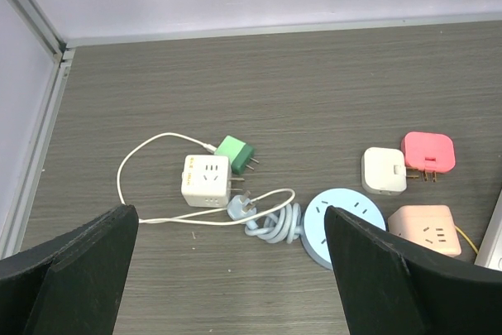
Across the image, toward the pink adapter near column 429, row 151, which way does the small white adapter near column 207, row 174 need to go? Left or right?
Right.
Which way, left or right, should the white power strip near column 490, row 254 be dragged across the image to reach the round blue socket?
Left.
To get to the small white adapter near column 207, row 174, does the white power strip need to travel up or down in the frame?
Up.
